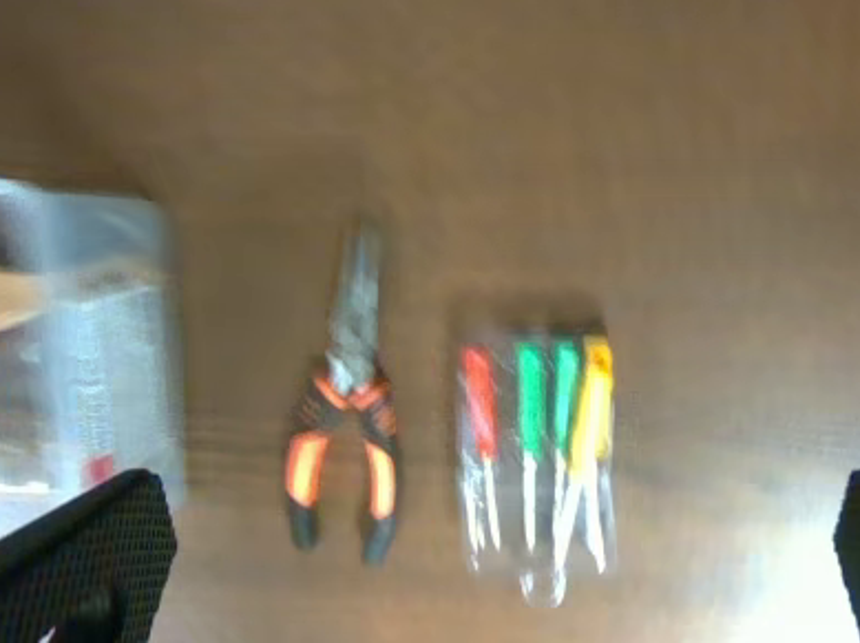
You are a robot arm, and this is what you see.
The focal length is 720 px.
Query: Are the gripper fingertips closer than 20 cm to the black-and-orange long-nose pliers? (yes/no)
Result: no
